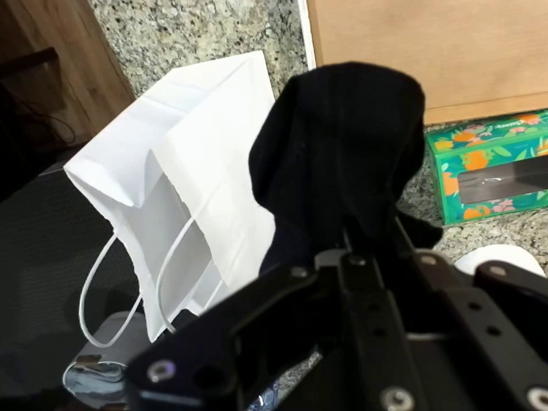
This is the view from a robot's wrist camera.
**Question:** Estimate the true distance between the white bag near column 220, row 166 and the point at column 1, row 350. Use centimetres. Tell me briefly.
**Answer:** Looks like 281.7 centimetres.

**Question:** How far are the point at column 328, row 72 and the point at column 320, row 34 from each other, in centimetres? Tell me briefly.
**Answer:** Looks like 49.4 centimetres.

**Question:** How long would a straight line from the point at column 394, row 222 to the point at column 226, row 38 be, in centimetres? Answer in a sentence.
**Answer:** I get 55.4 centimetres.

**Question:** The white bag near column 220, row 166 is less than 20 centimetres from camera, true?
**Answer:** No.

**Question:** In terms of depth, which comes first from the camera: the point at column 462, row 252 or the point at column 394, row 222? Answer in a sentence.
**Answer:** The point at column 394, row 222 is the nearer one.

